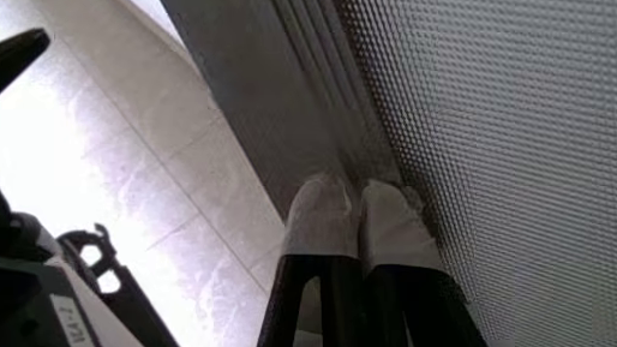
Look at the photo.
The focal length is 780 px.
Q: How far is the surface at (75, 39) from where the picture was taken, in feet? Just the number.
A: 10.8
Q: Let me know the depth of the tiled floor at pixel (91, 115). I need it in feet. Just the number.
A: 9.2
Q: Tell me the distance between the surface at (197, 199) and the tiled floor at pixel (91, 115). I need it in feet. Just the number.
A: 2.6
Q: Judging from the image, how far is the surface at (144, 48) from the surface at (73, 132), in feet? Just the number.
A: 1.5
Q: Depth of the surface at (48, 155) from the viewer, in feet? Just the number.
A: 9.0
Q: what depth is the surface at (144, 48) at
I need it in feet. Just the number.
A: 9.9
